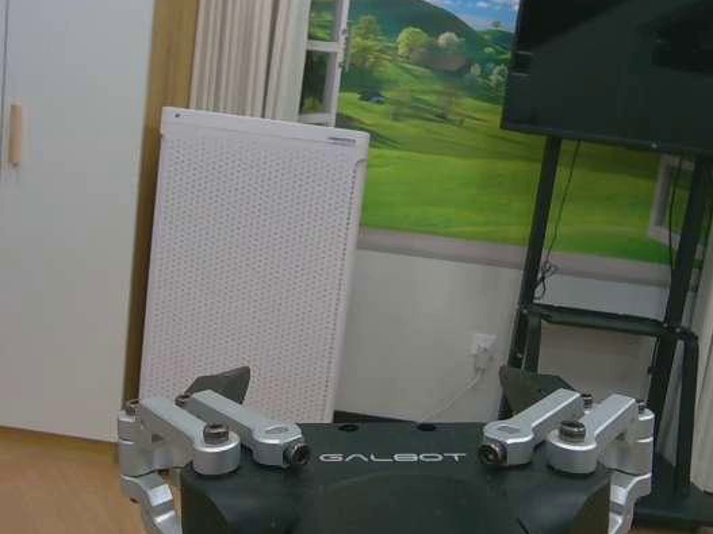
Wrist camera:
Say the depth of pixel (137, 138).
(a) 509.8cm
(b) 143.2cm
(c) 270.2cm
(b)
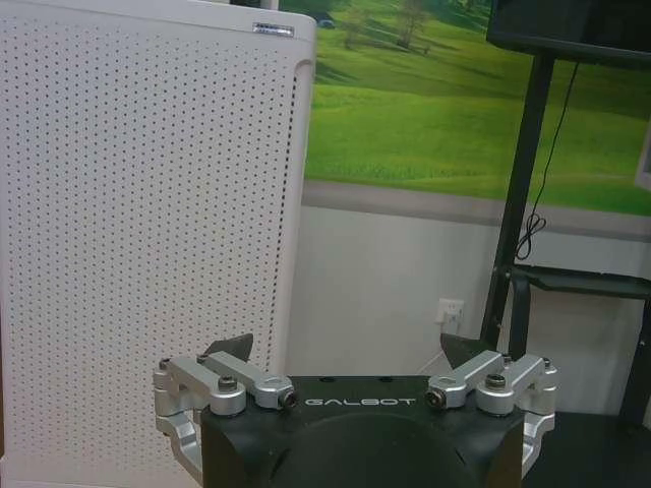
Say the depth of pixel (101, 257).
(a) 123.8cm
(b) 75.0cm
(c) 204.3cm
(b)
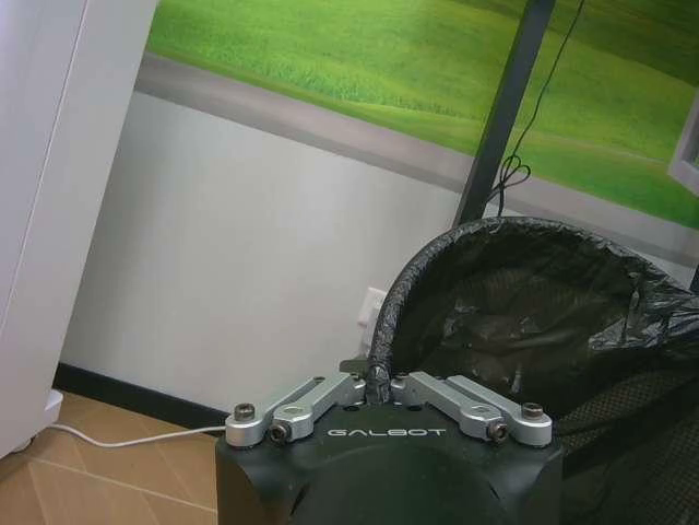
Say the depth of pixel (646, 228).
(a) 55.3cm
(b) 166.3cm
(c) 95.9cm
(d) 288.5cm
(c)
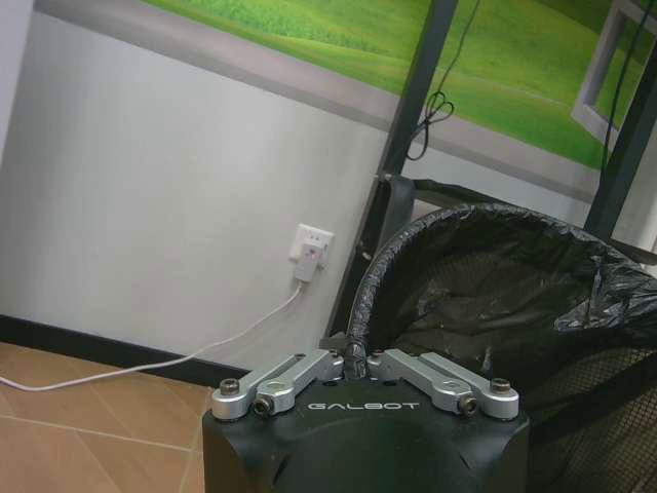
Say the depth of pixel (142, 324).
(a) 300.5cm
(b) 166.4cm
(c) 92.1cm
(c)
